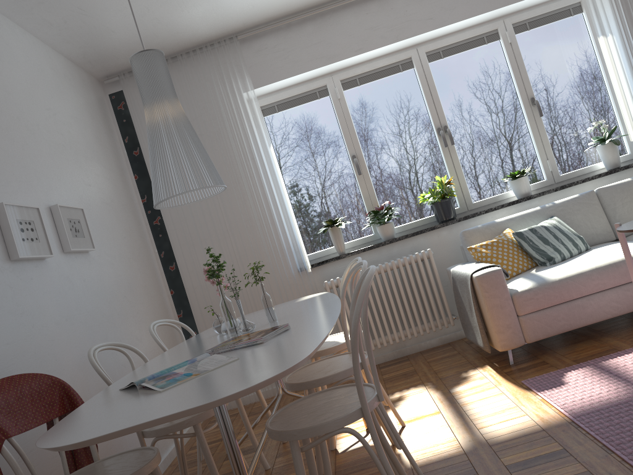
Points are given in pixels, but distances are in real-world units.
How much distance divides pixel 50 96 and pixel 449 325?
3338 mm

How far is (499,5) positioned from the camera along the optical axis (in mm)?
4412

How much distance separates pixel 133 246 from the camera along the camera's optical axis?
13.5 feet

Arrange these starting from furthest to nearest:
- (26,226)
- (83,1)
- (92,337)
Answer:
(83,1) → (92,337) → (26,226)

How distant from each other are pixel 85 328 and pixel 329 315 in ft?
5.36

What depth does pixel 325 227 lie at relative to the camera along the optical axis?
4476 mm

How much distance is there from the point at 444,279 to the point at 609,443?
96.0 inches

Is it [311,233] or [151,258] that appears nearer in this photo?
[151,258]

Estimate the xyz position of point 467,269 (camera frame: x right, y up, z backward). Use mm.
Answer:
(992, -146, -3599)

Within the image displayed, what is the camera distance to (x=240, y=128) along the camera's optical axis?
4.44 metres

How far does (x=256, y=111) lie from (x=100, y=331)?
85.0 inches

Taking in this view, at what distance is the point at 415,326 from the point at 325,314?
2.26m

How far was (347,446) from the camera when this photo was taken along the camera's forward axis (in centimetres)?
288

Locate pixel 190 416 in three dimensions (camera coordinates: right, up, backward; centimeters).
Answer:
(-54, -73, -235)

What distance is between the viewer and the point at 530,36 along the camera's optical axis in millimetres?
4657

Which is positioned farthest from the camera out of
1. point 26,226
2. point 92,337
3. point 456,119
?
point 456,119

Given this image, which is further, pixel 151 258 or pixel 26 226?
pixel 151 258

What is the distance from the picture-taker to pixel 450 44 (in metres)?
4.66

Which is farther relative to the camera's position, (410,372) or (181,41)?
(181,41)

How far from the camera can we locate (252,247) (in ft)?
14.5

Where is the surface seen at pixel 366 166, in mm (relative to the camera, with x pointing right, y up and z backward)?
(431, 687, -4688)

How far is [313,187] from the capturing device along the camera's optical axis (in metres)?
4.74

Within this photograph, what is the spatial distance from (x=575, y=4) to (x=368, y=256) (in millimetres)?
2761
